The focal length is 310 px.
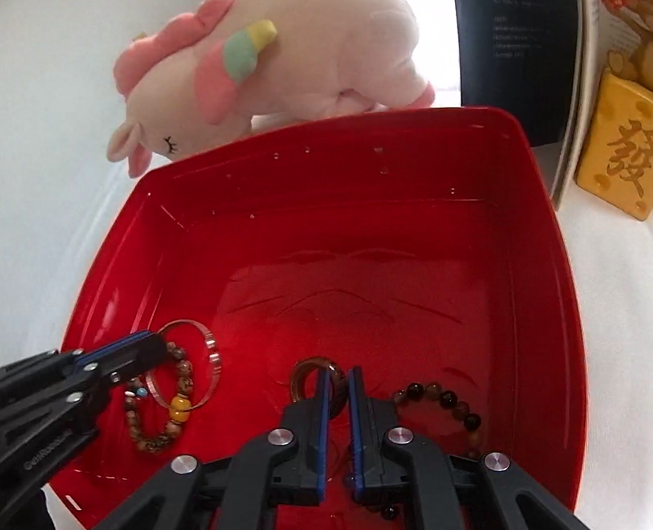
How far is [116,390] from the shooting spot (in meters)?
0.175

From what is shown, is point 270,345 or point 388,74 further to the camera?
point 388,74

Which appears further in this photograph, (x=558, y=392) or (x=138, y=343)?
(x=138, y=343)

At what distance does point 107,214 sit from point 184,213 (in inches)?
9.24

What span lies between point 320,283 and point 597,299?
16.0 cm

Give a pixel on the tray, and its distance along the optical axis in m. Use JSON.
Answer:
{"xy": [542, 265], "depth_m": 0.094}

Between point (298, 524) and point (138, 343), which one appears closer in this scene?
point (298, 524)

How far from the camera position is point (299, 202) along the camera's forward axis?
20.9 cm

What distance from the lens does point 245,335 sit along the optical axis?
17.8 centimetres

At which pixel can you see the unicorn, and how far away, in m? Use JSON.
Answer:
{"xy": [277, 51], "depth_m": 0.186}

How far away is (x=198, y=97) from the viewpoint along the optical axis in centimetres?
20.2

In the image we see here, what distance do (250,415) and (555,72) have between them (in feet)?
0.928

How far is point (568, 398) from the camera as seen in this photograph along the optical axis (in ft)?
0.201

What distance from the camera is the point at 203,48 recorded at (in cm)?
19.3

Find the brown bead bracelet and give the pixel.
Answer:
[175,407]

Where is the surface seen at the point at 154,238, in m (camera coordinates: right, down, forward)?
(-0.135, -0.024, 0.220)

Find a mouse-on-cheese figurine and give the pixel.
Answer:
(639,153)

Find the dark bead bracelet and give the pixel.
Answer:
(445,402)

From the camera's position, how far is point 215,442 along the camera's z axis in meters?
0.147

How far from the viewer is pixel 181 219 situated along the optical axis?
0.787ft

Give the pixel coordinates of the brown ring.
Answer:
(310,382)

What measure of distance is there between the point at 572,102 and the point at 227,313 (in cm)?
22.9

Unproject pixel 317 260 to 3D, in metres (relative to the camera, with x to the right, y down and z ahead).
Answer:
(-0.005, -0.003, 0.190)
